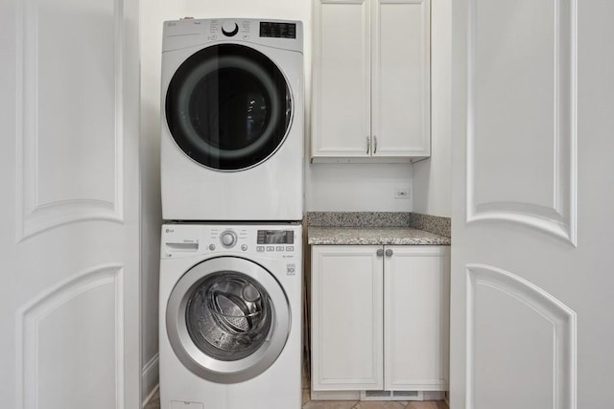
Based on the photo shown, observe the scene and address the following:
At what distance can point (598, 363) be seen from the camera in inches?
22.3

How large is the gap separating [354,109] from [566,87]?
1294 mm

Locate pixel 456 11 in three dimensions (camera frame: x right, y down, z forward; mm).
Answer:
(518, -673, 1075)

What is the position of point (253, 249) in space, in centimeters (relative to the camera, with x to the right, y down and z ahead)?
(-24, 20, 140)

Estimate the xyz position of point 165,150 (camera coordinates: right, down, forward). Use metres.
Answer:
(-0.66, -0.25, 1.44)

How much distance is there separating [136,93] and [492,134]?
3.89ft

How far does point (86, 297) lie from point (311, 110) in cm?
147

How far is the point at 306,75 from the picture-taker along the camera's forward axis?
219cm

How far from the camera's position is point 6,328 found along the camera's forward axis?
24.3 inches

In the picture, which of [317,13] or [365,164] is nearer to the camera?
[317,13]

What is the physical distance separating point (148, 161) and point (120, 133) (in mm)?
729

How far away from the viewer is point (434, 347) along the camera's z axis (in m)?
1.57

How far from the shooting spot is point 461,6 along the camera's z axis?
1.03 meters

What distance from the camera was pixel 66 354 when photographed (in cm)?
80

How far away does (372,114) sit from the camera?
186 centimetres

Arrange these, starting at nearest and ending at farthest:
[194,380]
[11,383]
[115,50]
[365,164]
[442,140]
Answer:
[11,383]
[115,50]
[194,380]
[442,140]
[365,164]

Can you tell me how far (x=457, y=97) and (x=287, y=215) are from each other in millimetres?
825

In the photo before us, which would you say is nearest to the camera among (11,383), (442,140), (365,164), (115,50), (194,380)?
(11,383)

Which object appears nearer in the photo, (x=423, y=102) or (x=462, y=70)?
(x=462, y=70)

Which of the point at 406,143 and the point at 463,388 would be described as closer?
the point at 463,388

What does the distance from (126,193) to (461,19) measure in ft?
4.16

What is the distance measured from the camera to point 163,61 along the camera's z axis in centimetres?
144

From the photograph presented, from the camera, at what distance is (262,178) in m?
1.42
